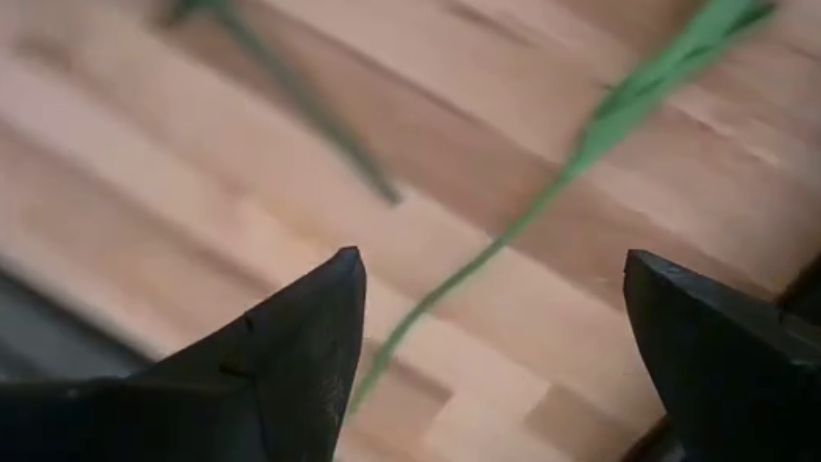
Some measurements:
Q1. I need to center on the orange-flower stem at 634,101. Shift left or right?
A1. Right

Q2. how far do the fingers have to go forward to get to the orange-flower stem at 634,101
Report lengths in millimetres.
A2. 97 millimetres

